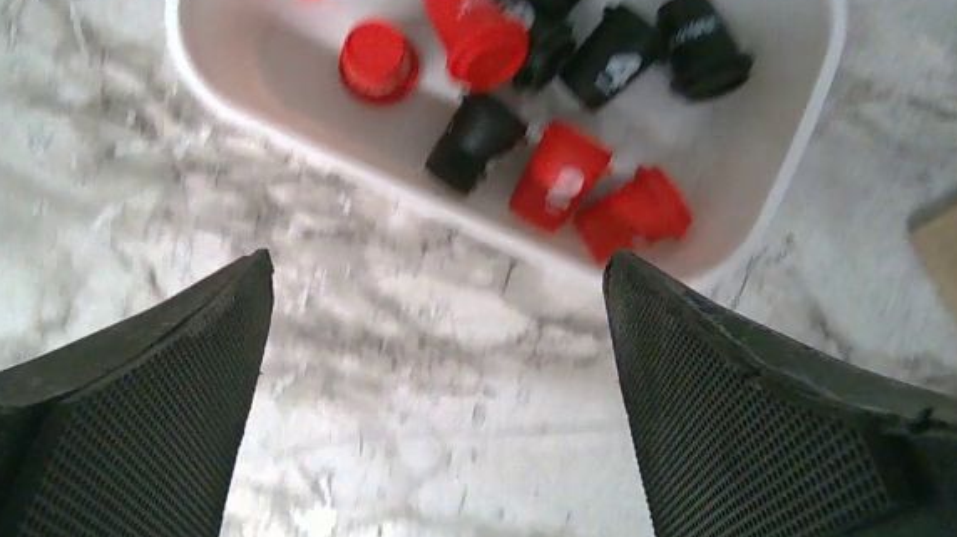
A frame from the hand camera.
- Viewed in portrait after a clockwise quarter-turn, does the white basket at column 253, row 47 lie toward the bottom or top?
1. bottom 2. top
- 2
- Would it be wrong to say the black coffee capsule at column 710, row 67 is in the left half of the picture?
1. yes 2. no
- 1
